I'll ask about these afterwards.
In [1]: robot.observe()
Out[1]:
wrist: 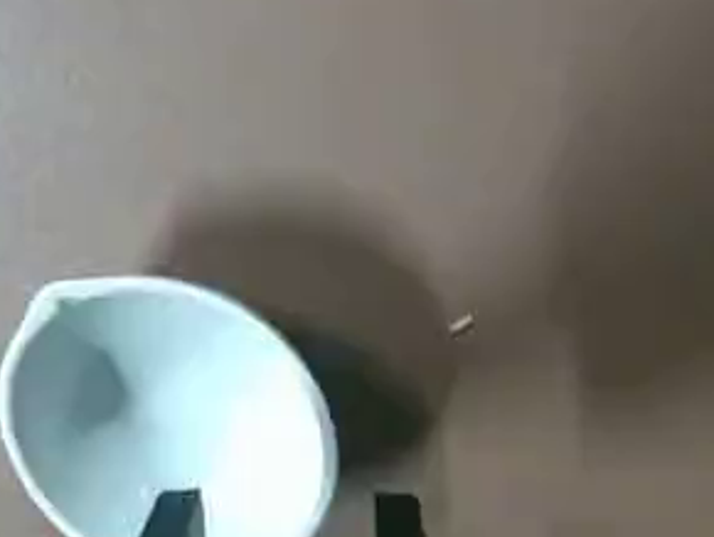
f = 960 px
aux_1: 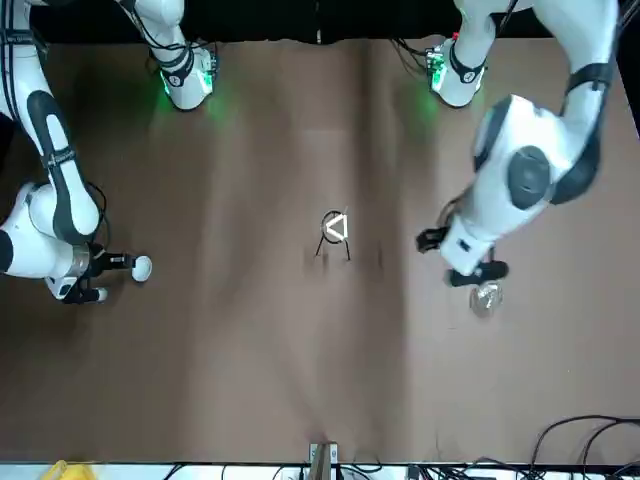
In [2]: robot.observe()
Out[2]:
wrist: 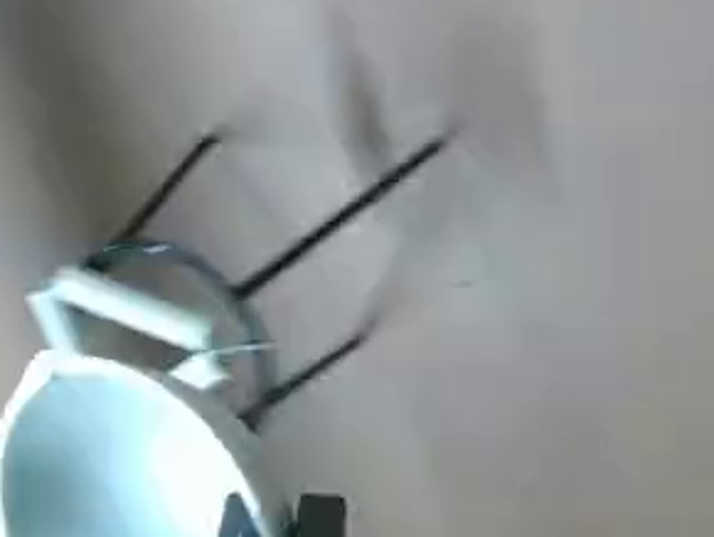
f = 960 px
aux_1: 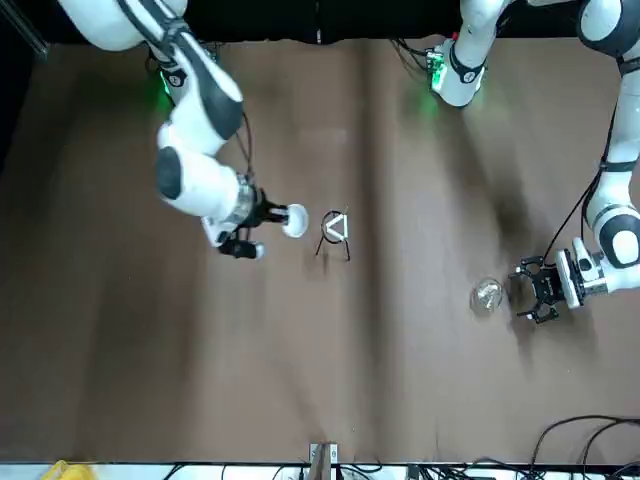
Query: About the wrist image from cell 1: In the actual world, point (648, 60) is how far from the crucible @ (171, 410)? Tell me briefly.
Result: Roughly 11.4 cm.
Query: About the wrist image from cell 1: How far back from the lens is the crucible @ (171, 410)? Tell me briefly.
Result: 19.6 cm.
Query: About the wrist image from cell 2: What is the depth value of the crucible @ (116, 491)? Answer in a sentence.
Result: Its depth is about 18.8 cm.
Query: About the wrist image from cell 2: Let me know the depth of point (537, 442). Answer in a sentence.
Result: The depth is 42.8 cm.
